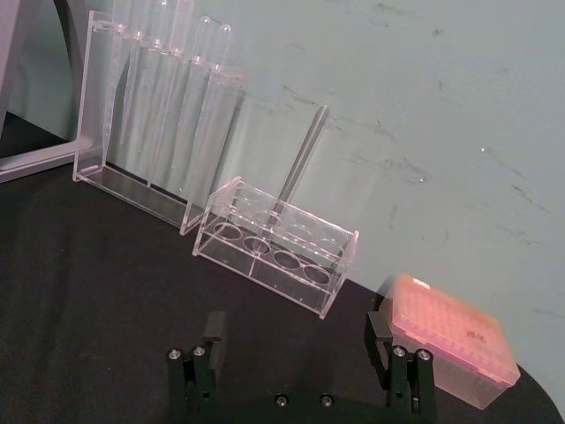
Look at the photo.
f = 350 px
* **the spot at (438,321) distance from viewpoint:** 344 mm.
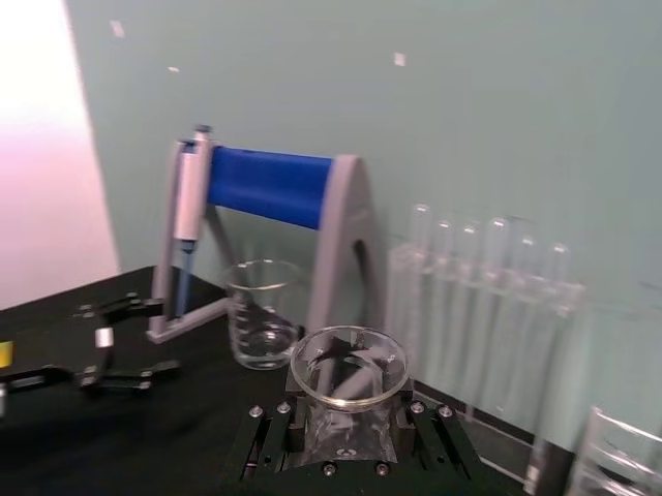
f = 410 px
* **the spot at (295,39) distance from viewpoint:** 483 mm.
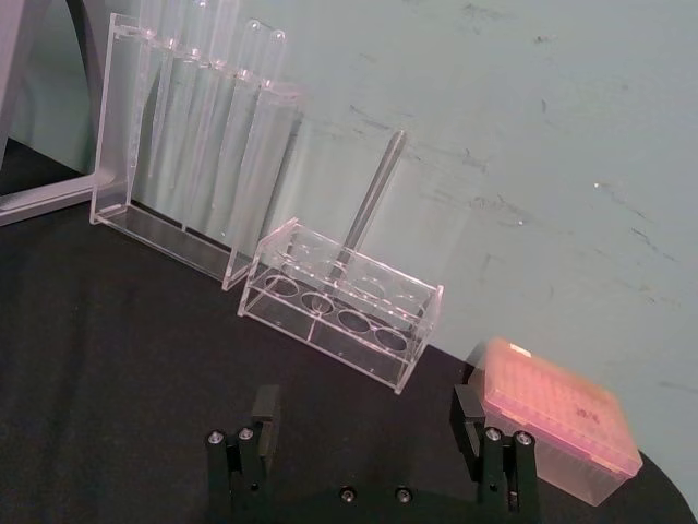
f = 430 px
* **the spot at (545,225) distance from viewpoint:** 370 mm.
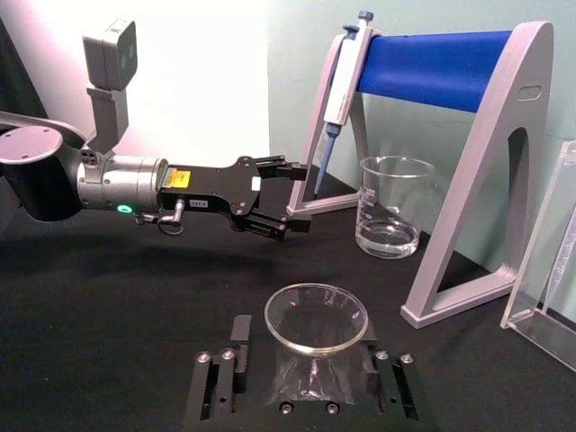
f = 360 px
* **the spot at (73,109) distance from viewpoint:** 903 mm.
